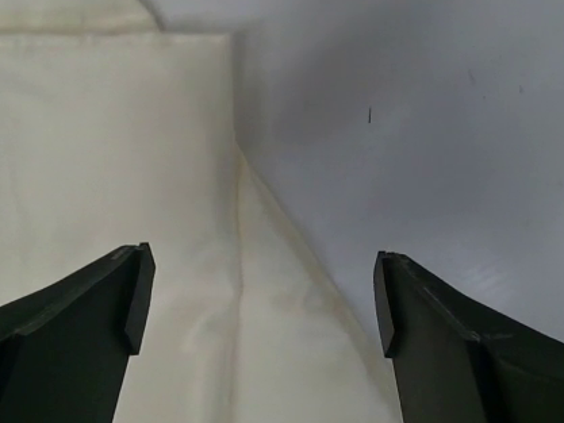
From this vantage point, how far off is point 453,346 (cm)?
Depth: 9.0 centimetres.

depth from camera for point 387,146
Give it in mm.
I'd say 231 millimetres.

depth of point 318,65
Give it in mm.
222 millimetres from the camera.

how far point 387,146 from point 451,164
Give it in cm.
Roughly 3.0 centimetres.

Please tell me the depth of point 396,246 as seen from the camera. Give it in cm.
Its depth is about 24.0 centimetres.

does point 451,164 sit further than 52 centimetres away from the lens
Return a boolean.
false

